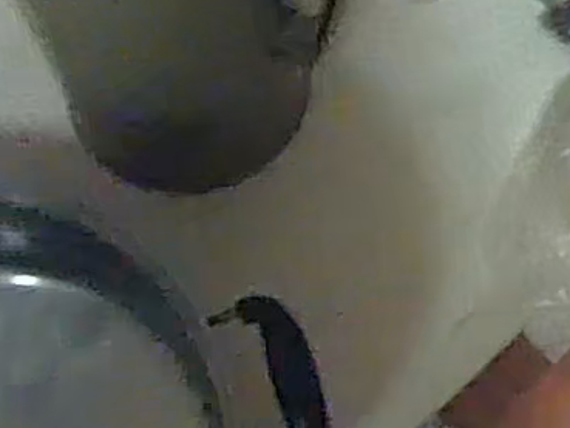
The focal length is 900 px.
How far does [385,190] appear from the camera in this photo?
2.093ft

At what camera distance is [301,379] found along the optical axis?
0.39 m

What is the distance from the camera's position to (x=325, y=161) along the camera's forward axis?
24.58 inches

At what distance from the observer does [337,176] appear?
62.8cm

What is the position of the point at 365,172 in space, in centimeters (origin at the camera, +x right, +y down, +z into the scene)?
(5.7, -2.9, 63.3)

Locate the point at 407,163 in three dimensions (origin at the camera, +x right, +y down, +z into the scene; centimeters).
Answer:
(8.7, -3.6, 64.1)

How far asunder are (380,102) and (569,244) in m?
0.19

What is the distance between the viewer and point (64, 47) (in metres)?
0.50

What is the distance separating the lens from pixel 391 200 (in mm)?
639

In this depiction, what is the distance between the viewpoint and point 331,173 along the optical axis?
0.63m

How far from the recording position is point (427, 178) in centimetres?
64.2

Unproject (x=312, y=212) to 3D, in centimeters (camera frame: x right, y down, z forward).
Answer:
(2.0, -0.1, 62.4)

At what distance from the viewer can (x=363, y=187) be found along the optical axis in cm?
63.4

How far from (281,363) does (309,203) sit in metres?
0.24
